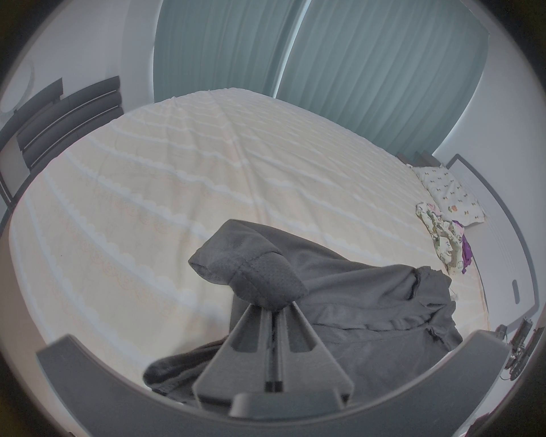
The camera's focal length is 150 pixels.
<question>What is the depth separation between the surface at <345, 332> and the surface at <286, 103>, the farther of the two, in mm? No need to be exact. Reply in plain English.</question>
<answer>The camera's distance to the surface at <286, 103> is greater than its distance to the surface at <345, 332> by 740 millimetres.</answer>
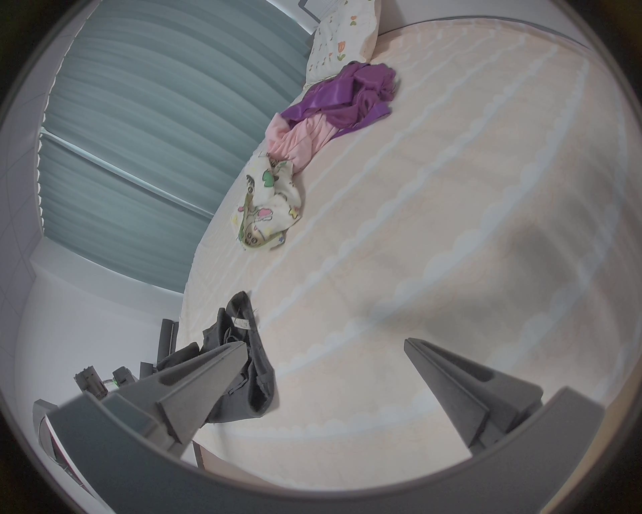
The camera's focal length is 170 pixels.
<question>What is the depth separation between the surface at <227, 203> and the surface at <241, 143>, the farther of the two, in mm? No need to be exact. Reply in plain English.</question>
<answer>The camera's distance to the surface at <241, 143> is greater than its distance to the surface at <227, 203> by 253 millimetres.</answer>
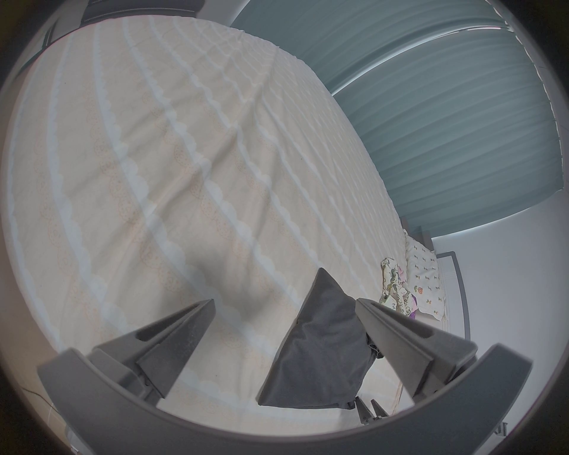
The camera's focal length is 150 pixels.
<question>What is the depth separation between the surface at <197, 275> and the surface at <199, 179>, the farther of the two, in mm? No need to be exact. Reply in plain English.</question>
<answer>The camera's distance to the surface at <199, 179> is greater than its distance to the surface at <197, 275> by 22 millimetres.</answer>
